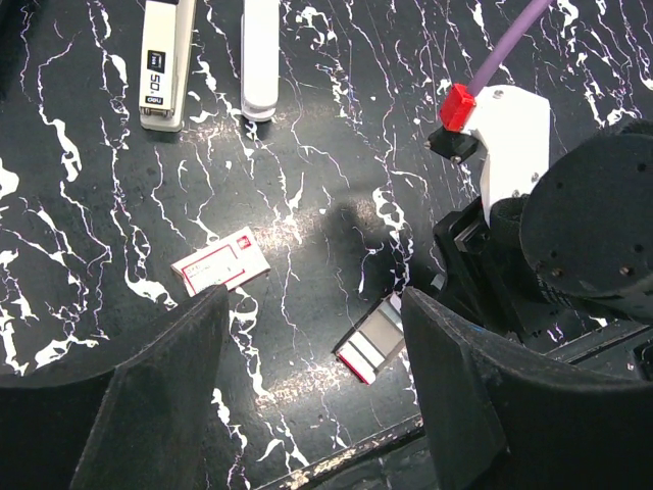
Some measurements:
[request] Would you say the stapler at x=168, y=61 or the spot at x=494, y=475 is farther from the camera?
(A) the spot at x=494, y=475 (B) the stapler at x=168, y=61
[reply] B
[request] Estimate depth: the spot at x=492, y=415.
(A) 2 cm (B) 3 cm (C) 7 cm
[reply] C
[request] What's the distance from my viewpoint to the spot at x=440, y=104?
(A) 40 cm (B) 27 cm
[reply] A
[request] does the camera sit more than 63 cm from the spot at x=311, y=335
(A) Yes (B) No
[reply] B
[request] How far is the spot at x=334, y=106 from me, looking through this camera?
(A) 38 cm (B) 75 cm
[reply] A
